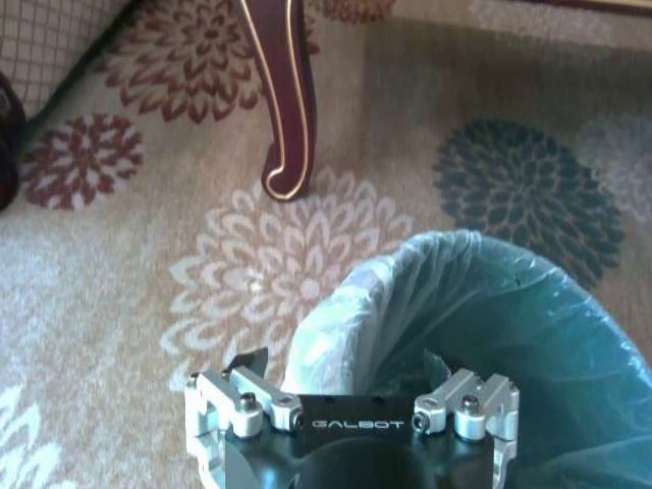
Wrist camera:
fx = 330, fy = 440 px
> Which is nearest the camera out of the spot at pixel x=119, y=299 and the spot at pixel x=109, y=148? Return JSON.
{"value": "spot at pixel x=119, y=299"}
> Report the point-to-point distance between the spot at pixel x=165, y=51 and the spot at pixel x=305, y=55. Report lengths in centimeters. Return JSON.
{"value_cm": 56.6}
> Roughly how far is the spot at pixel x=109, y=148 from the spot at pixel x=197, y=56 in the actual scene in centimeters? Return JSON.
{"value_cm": 29.8}
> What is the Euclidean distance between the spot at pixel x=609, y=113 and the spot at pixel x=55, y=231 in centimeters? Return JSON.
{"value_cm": 122.3}
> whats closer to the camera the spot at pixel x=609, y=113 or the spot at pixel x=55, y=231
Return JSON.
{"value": "spot at pixel x=55, y=231"}
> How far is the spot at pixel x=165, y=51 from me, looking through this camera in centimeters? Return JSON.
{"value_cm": 86.1}
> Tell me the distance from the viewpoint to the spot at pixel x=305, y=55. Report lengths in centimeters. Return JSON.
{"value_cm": 49.0}
